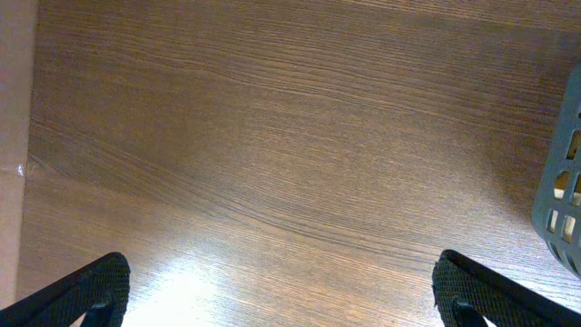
Which one's further back, the surface at (476, 181) or the surface at (238, 217)?
=> The surface at (238, 217) is the more distant one.
how far is the surface at (504, 54) from the surface at (113, 89) in real life
Answer in cm.
=> It's about 46.6 cm.
Which object has the greater depth, the surface at (487, 298) or the surface at (556, 20)?
=> That would be the surface at (556, 20).
